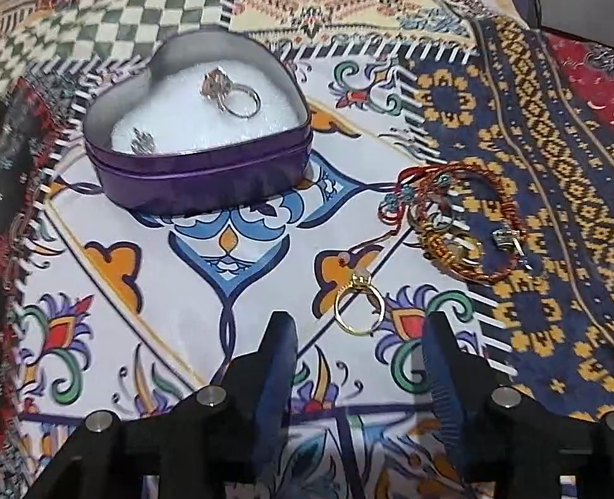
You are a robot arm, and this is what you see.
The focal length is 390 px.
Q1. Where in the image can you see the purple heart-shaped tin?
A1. (198,172)

